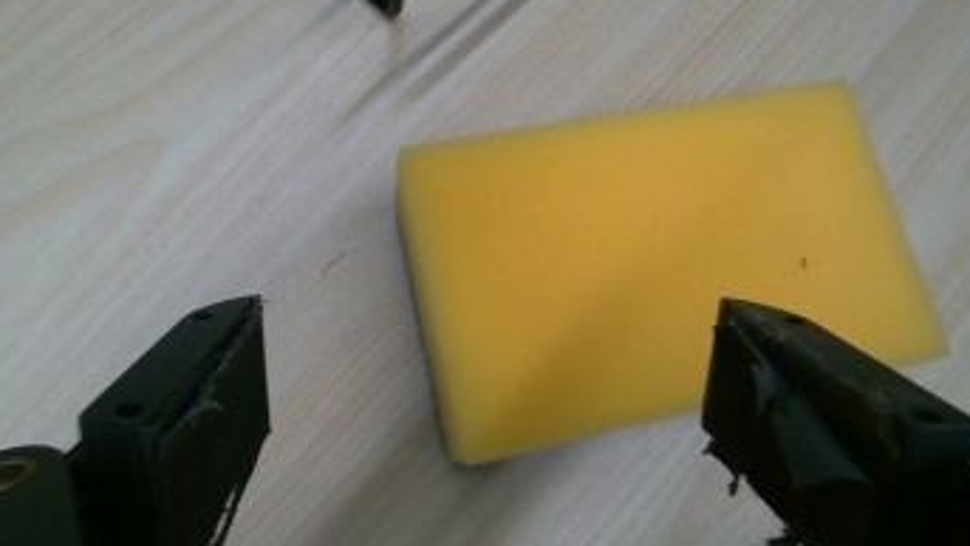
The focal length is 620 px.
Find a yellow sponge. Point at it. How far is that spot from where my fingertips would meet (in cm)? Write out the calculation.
Where the fingertips would meet: pixel (485, 343), depth ≈ 11.4 cm
Yellow sponge: pixel (589, 227), depth ≈ 14.7 cm
Forward = object depth − fingertip depth = 14.7 − 11.4 = 3.3 cm
Right of the fingertips ≈ 2.8 cm
Down from the fingertips ≈ -2.5 cm
Straight-line distance = √(forward² + right² + down²) = √(3.3² + 2.8² + (-2.5)²) = 5.0 cm
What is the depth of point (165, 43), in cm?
17.3
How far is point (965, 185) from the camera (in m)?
0.178
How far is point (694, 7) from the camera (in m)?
0.185
